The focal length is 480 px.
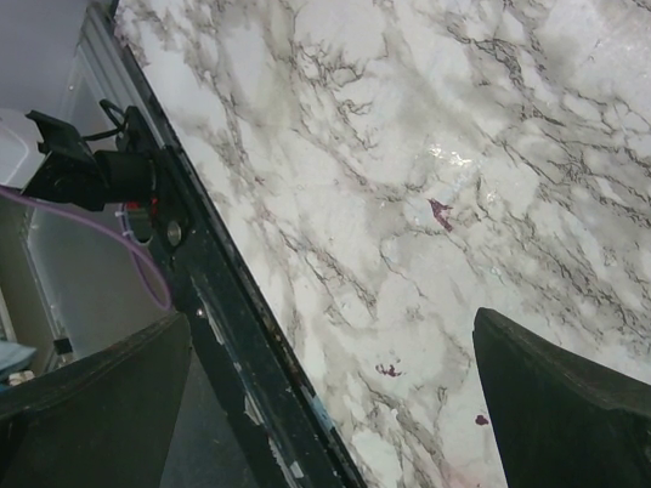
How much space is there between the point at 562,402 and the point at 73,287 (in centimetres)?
91.3

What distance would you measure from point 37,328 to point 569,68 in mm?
2252

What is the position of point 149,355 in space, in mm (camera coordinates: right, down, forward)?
(-43, 27, 118)

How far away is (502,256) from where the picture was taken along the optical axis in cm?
30.2

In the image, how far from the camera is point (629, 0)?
242 mm

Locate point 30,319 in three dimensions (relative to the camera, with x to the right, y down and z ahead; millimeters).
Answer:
(-1229, 318, 2033)

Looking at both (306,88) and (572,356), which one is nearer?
(572,356)

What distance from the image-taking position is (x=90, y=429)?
0.092 meters

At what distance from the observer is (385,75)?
35.5cm

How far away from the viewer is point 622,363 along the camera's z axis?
257mm

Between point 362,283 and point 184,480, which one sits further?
point 184,480

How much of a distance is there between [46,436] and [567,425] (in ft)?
0.290

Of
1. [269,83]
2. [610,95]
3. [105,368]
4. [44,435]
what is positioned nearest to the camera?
[44,435]

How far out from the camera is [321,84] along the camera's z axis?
40.0cm

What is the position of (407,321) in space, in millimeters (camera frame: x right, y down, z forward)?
(63, 59, 359)

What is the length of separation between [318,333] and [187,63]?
0.333 metres

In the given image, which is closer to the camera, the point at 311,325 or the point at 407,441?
the point at 407,441

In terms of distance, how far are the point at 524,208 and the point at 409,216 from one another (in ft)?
0.281

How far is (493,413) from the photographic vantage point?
124 millimetres

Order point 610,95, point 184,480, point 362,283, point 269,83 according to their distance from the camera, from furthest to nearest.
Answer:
point 184,480 > point 269,83 > point 362,283 > point 610,95

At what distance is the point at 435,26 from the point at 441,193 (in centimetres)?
11.3

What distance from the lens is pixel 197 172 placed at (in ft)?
1.794

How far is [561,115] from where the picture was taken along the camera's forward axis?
0.270 meters
